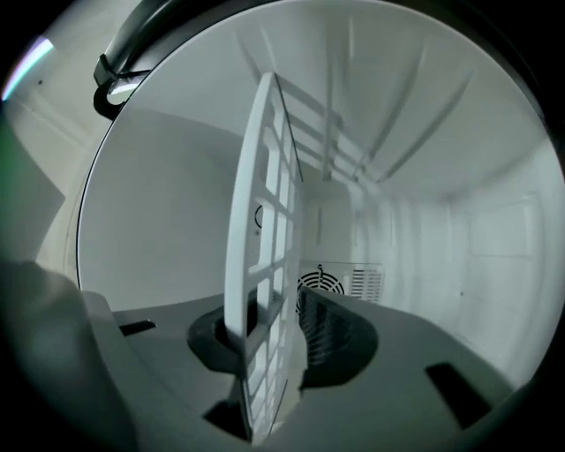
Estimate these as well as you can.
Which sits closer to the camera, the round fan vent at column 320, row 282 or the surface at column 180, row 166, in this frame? The surface at column 180, row 166 is closest.
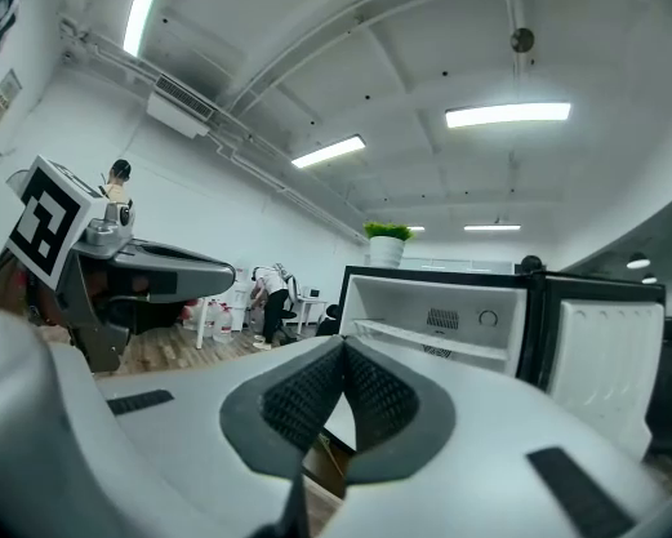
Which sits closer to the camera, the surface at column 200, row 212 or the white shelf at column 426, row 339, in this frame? The white shelf at column 426, row 339 is closest.
